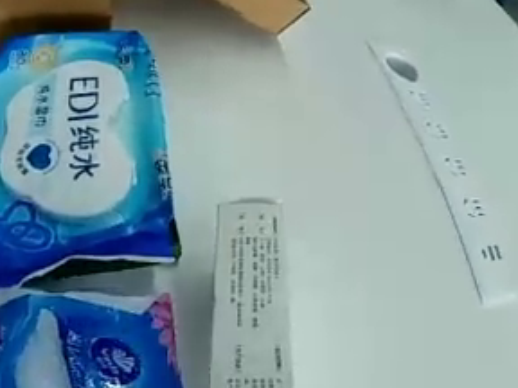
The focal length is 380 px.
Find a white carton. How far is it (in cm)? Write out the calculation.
Location: (250, 372)
Edge pixels: (212, 353), (288, 355)
Size in the image = sqrt((288 - 212)^2 + (355 - 353)^2) = 76 px
Real size ≈ 2.5 cm
Depth = focal length * real size / size in the image = 380 * 2.5 / 76 = 12.5 cm
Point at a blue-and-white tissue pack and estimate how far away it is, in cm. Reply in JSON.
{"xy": [63, 169], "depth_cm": 16.9}
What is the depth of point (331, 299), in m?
0.22
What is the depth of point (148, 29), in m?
0.28
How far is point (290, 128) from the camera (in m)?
0.27
